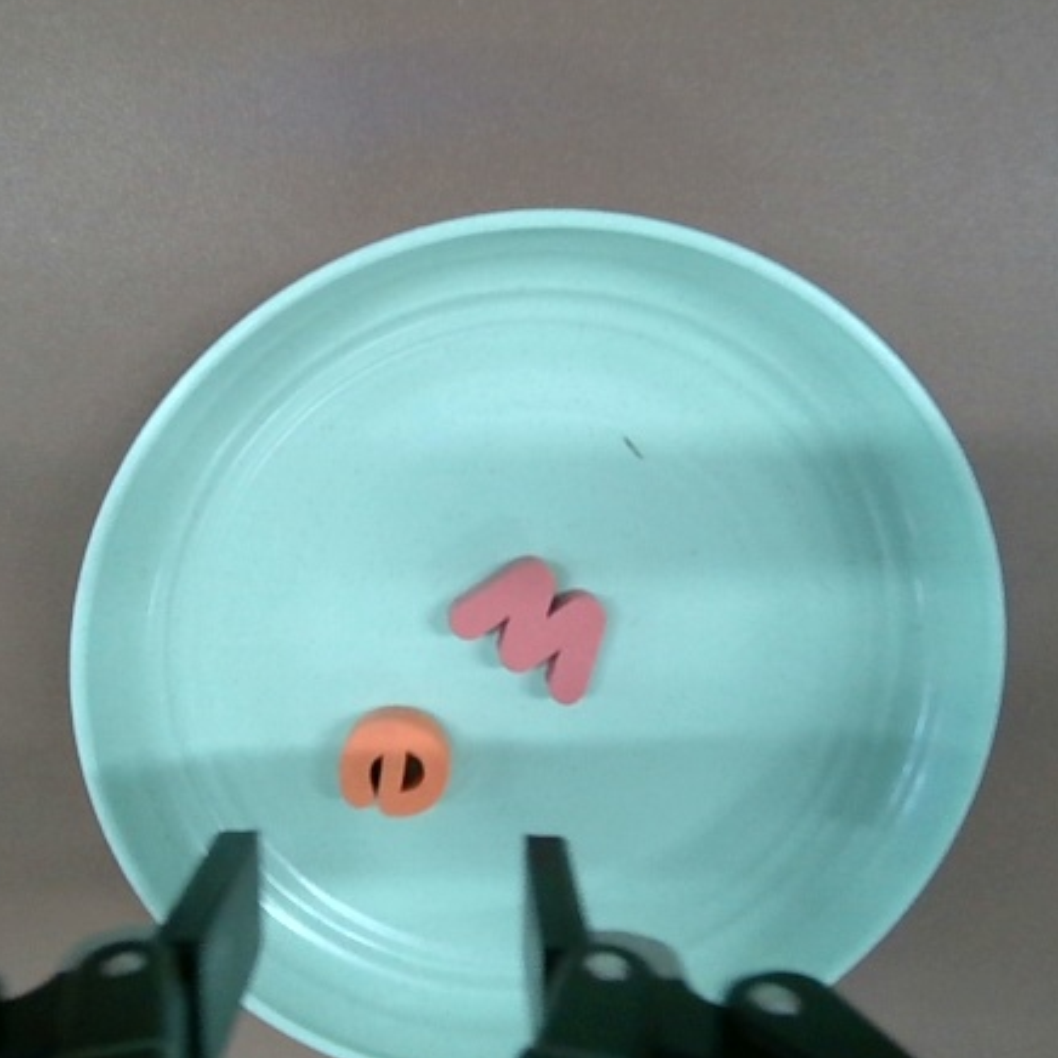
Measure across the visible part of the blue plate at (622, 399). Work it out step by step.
Physical span ≈ 19.5 cm
Edges: (89, 778), (977, 489)
Span in the image = √((977 − 89)² + (778 − 489)²) = 934 px
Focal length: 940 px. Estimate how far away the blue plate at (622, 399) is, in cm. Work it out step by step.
Depth = focal length × physical span / span in the image = 940 × 19.5 / 934 = 19.6 cm
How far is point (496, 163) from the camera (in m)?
0.200
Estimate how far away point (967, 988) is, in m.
0.248
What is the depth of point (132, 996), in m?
0.110
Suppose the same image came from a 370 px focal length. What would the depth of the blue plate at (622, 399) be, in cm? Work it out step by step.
Depth = focal length × physical span / span in the image = 370 × 19.5 / 934 = 7.7 cm
